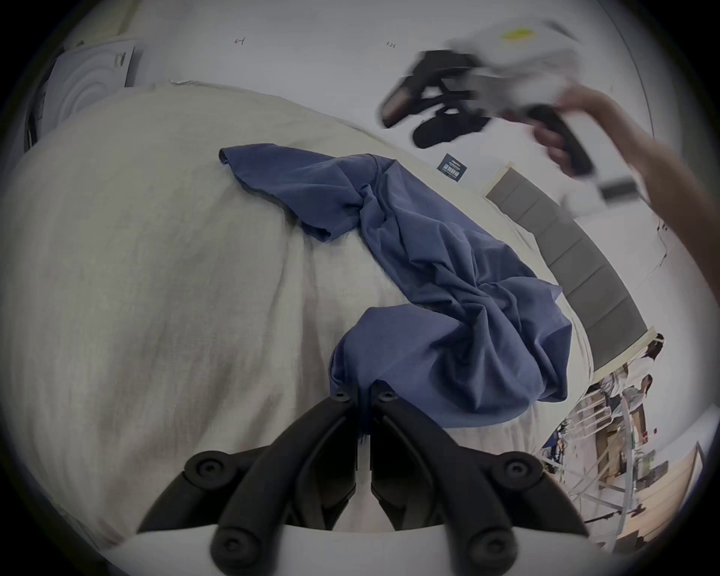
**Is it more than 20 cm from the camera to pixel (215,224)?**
no

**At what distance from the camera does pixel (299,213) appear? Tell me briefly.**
I'd estimate 17.1 cm.

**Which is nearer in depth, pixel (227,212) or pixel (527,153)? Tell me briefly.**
Pixel (227,212), it seems.

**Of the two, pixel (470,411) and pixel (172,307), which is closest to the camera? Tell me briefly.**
Pixel (172,307) is nearer the lens.

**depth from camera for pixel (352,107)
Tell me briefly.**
Close to 75.7 cm.

